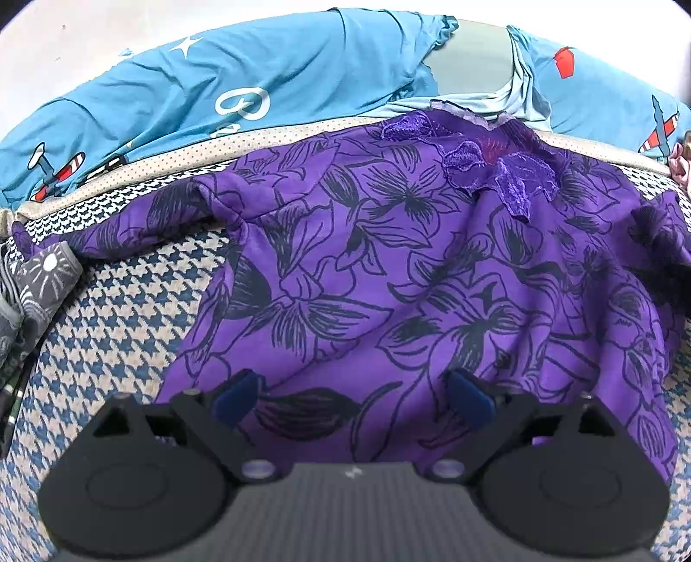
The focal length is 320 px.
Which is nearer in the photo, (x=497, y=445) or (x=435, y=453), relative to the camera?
(x=497, y=445)

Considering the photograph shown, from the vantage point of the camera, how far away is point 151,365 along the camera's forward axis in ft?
0.635

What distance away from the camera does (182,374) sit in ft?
0.581

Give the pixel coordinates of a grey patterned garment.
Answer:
[44, 276]

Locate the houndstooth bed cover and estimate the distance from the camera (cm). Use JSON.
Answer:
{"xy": [121, 311], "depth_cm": 22.1}

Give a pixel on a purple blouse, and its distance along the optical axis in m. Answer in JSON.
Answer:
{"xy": [388, 281], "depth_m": 0.220}

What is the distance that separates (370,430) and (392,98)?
379mm

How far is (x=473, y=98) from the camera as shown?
34.8 centimetres

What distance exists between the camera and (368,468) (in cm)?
5.9

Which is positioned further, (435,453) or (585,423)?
(435,453)

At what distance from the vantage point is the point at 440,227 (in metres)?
0.252

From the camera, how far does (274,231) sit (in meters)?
0.245

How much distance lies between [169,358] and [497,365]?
0.211m

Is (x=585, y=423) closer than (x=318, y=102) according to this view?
Yes

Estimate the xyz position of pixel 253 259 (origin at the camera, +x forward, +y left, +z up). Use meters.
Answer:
(0.233, 0.075, 0.029)

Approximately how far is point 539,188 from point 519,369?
0.189 meters

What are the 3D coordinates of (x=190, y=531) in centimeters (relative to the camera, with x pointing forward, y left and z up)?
(3.9, 2.8, -4.0)

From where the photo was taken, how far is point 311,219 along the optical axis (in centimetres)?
24.5

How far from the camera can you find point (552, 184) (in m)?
0.284

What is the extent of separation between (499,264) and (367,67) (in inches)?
11.97
